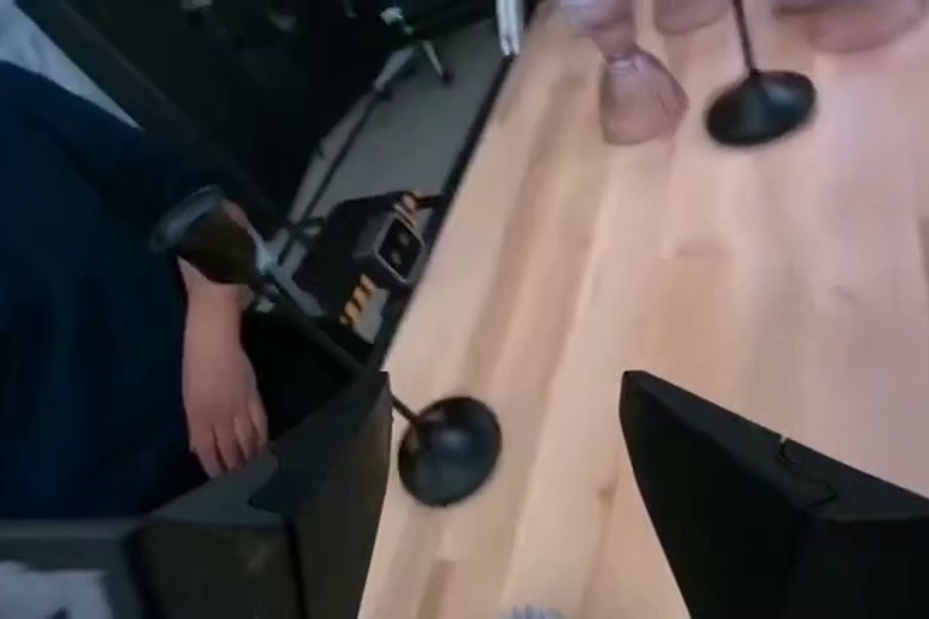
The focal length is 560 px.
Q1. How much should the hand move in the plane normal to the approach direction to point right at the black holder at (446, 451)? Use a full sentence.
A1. The sideways and vertical offset from the gripper's axis to the black holder at (446, 451) is 2.1 cm left and 12.8 cm down.

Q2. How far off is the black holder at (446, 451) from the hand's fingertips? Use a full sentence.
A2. The gap between the jaw tips and the black holder at (446, 451) is about 21.4 cm.

